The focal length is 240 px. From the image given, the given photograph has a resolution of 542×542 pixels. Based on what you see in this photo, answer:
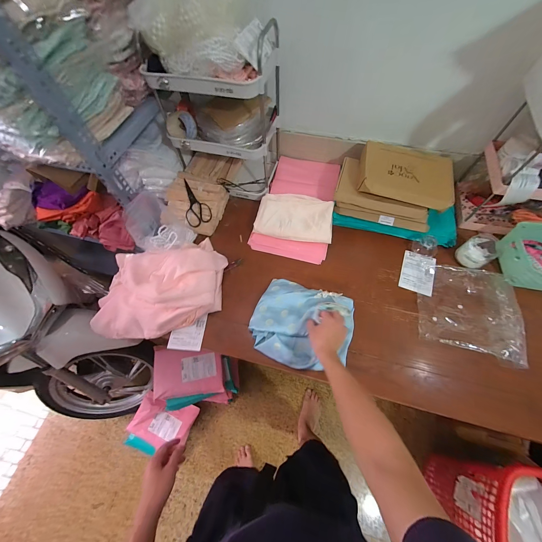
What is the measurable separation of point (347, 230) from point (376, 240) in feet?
0.360

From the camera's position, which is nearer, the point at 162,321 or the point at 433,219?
the point at 162,321

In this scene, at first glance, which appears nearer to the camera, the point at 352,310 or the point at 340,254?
the point at 352,310

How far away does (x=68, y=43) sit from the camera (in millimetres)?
522

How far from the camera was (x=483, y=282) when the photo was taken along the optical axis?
0.749 m

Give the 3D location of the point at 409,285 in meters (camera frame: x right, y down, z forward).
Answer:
(0.452, 0.047, 0.777)

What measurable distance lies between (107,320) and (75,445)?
106.0 centimetres

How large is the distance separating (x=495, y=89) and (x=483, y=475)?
1.263m

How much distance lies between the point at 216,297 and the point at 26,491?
151.7 centimetres

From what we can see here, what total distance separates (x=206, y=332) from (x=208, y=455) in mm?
898

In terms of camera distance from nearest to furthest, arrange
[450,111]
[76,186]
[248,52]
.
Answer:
[248,52] < [450,111] < [76,186]

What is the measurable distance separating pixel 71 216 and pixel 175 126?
26.62 inches

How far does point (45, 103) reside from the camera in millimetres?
502

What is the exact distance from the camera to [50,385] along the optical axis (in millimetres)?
1047

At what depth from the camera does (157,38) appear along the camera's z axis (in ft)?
2.040

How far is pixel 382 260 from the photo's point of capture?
0.834 metres

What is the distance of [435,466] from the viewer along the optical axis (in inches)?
43.39

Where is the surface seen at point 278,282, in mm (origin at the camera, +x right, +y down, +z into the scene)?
(24, 36, 784)

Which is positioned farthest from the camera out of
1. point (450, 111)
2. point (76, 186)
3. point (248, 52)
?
point (76, 186)

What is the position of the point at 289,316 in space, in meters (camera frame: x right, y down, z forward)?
(0.057, 0.138, 0.721)

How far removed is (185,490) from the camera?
1164 millimetres

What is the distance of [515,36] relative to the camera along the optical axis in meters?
0.632
